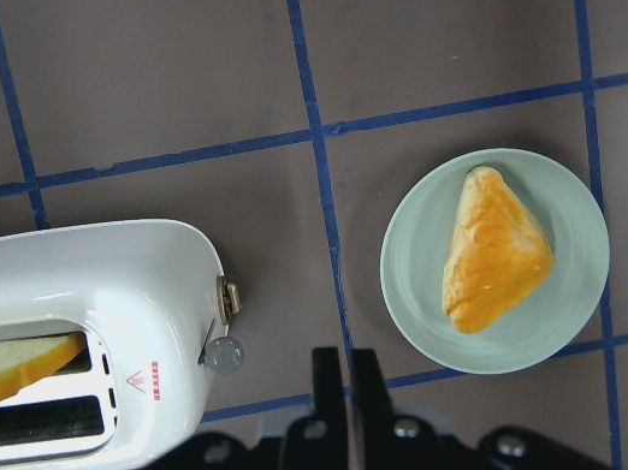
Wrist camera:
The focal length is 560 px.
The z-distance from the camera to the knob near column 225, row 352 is 35.4cm.
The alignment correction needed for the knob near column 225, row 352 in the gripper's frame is 6.1cm to the left and 7.2cm down.
